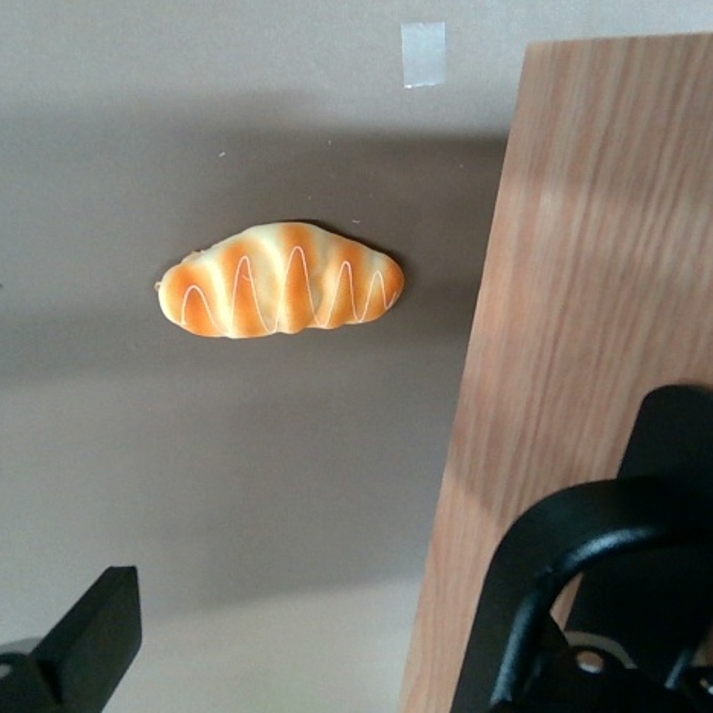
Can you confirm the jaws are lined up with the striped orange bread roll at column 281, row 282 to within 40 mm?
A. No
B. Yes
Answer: A
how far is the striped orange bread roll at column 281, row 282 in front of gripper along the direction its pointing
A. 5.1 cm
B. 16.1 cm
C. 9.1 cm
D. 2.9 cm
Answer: B
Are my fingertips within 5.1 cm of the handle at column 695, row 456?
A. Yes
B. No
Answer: B
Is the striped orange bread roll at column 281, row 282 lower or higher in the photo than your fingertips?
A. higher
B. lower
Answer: A
